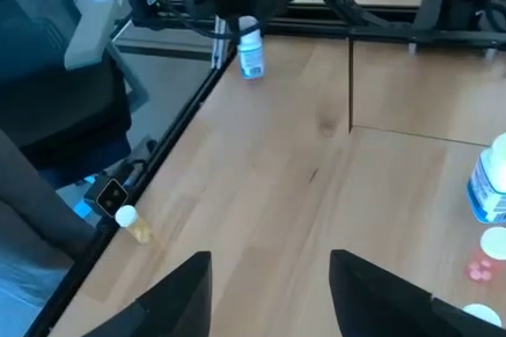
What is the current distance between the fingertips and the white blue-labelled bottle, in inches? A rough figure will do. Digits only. 12
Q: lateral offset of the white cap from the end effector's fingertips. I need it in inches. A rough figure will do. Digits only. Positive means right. +8
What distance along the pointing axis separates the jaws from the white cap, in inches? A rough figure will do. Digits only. 7
